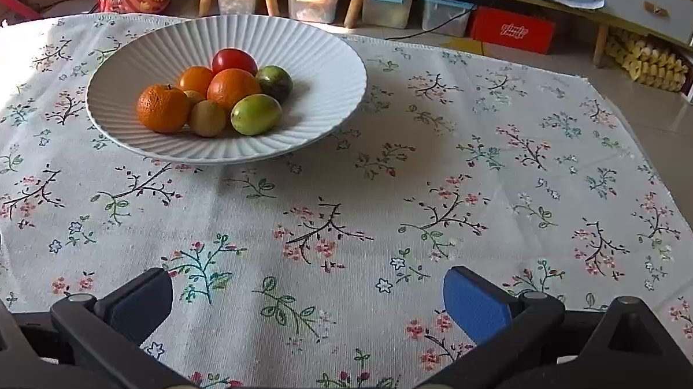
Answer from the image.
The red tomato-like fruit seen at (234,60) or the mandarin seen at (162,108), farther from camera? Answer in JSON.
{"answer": "red tomato-like fruit"}
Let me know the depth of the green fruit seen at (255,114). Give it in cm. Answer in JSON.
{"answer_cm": 27.2}
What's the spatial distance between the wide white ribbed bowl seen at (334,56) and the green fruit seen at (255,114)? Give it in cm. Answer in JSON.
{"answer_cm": 10.3}
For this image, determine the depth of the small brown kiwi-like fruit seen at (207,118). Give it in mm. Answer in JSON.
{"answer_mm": 273}
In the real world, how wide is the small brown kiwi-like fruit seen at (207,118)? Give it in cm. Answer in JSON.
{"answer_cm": 2.5}
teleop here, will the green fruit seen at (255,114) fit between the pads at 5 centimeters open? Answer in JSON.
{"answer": true}
